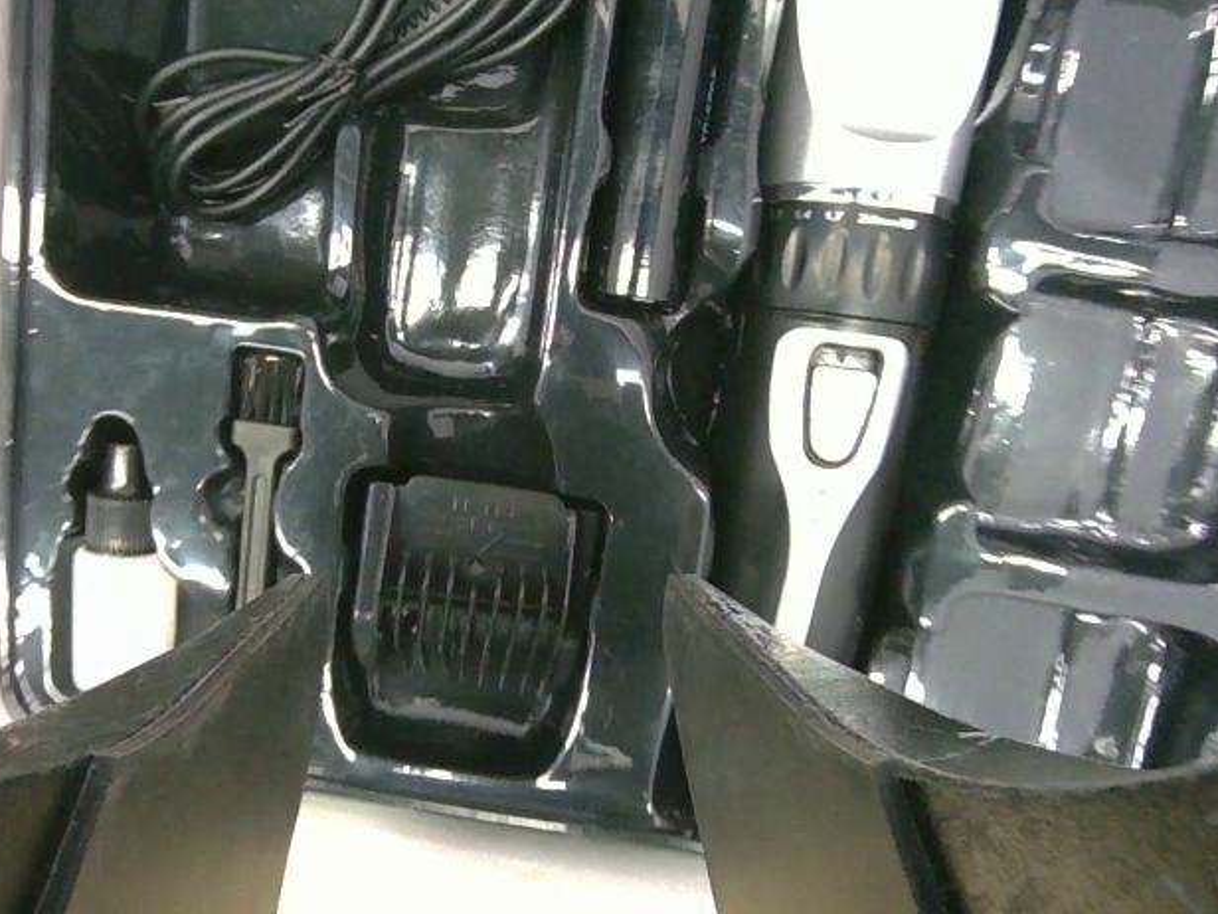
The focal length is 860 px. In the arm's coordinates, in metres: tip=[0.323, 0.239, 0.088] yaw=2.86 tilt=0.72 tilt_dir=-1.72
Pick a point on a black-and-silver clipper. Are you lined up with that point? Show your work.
Black-and-silver clipper: at (888, 24)
Where the gripper would land, going straight down: (510, 571)
Gap right in the picture ≈ 0.069 m
Gap up in the picture ≈ 0.101 m
Picture right, in the arm's axes = (cos(yaw), sin(yaw)) = (cos(2.86), sin(2.86)) = (-0.961, 0.278)
Picture up, in the arm's axes = (-sin(yaw), cos(yaw)) = (-0.278, -0.961)
Move = gap right · picture right + gap up · picture up = 0.069 · (-0.961, 0.278) + 0.101 · (-0.278, -0.961) = (-0.094, -0.078) m
Target = tip + move = (0.323, 0.239) + (-0.094, -0.078) = (0.229, 0.161) m
Distance to move = √((-0.094)² + (-0.078)²) = 0.122 m
Lined up (within 0.02 m)? 0.122 ≥ 0.02, so no
